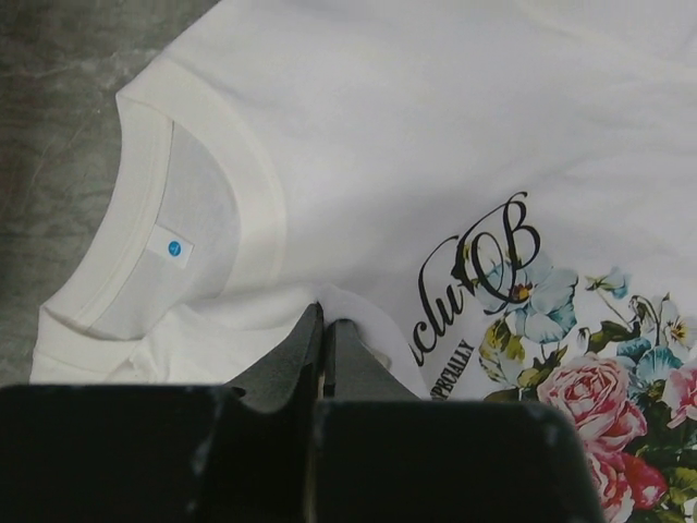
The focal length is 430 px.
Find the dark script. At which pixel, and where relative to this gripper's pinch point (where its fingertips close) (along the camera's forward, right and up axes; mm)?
[485, 267], offset (103, 88, 16)

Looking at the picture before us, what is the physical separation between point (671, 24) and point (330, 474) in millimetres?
312

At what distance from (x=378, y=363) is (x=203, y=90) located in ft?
0.673

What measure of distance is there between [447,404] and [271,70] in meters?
0.240

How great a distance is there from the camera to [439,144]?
24.3cm

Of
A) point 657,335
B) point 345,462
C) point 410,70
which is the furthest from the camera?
point 657,335

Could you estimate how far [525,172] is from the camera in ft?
0.806

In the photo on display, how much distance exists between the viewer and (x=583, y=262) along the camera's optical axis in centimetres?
25.3

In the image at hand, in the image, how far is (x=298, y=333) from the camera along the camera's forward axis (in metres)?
0.113

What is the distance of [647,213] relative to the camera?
25.0cm

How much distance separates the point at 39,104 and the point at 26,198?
0.177 feet

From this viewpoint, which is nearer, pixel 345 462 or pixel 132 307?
pixel 345 462

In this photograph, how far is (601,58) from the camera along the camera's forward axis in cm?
23.8

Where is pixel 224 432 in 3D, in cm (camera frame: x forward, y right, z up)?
(3.9, -1.1, -1.5)

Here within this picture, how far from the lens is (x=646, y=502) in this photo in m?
0.275

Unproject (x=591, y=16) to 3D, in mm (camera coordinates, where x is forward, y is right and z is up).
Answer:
(235, 136, 138)

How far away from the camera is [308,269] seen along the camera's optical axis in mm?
252

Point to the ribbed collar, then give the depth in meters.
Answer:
[259,191], 0.245 meters

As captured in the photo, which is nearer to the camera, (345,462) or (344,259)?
(345,462)
